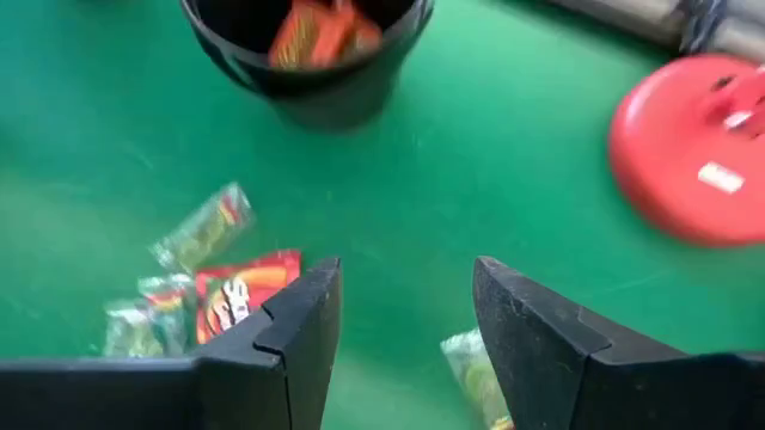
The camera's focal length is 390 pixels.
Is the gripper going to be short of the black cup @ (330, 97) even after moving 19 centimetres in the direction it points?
No.
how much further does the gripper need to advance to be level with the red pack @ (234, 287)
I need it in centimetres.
The approach-axis offset between the TCP and the red pack @ (234, 287) is 14.2 centimetres.
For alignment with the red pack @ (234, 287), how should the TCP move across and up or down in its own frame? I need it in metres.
To center the red pack @ (234, 287) on the tool axis, the gripper moves 0.114 metres to the left and 0.091 metres down.
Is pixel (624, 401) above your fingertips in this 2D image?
No.
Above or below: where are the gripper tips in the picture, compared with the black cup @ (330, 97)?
The gripper tips appear below the black cup @ (330, 97) in the picture.
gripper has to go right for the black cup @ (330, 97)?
No.
